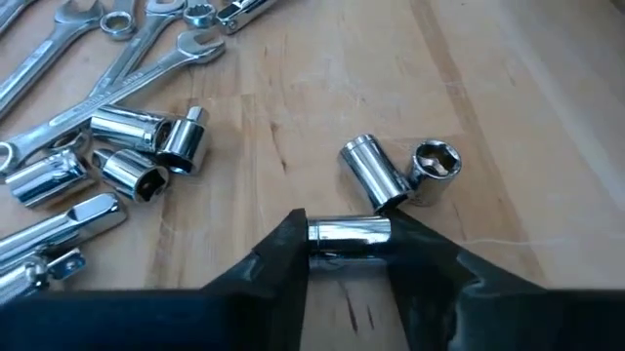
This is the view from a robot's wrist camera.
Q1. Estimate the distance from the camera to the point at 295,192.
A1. About 10.6 cm from the camera.

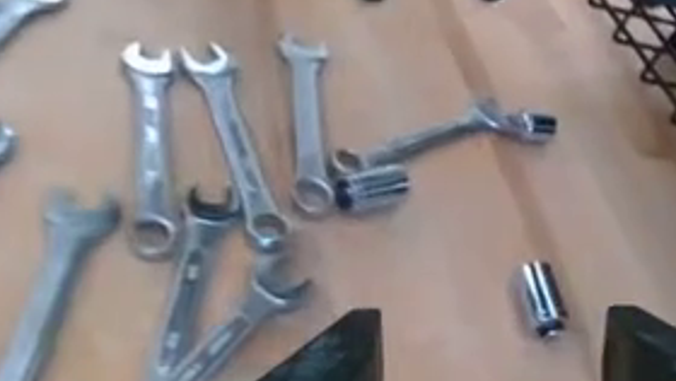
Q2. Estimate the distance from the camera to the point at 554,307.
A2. About 29.0 cm from the camera.

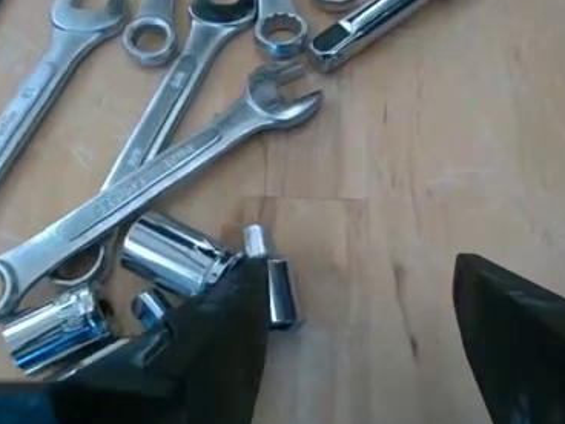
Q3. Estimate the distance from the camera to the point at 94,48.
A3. About 16.0 cm from the camera.

